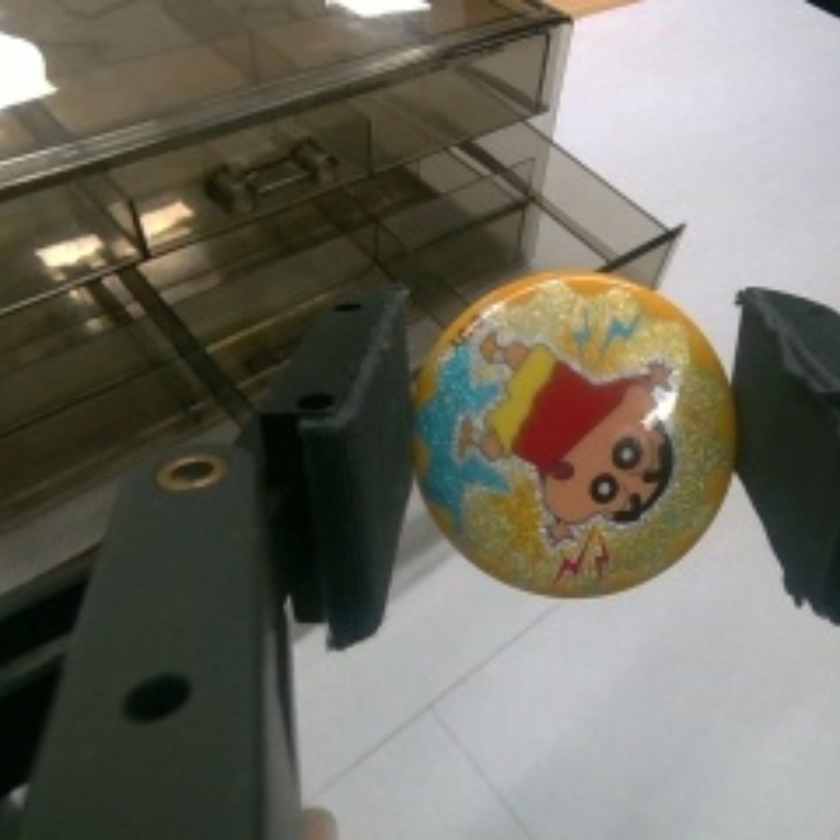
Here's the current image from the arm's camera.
Width of the round domed badge please. (in cm)

4

Work out how far the round domed badge is from the camera's viewpoint. (in cm)

9

